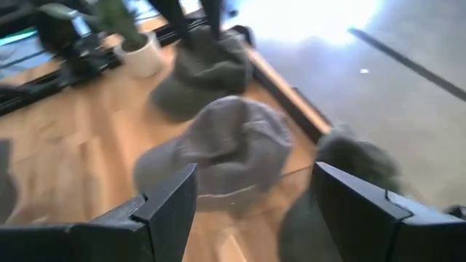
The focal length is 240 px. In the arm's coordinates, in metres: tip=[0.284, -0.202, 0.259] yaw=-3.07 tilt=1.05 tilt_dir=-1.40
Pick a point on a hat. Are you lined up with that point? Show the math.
Hat: pixel (209, 76)
Where the gripper would land if lowered vertically: below the image
Error right in the image: about -0.103 m
Error up in the image: about 0.344 m
Image right, in the arm's axes = (cos(yaw), sin(yaw)) = (cos(-3.07), sin(-3.07)) = (-0.997, -0.072)
Image up, in the arm's axes = (-sin(yaw), cos(yaw)) = (0.072, -0.997)
Move = error right * image right + error up * image up = -0.103 * (-0.997, -0.072) + 0.344 * (0.072, -0.997) = (0.127, -0.336) m
New position = tip + move = (0.284, -0.202) + (0.127, -0.336) = (0.411, -0.538) m
Distance to move = sqrt(0.127^2 + (-0.336)^2) = 0.359 m
Lined up (within 0.02 m)? 0.359 >= 0.02, so no
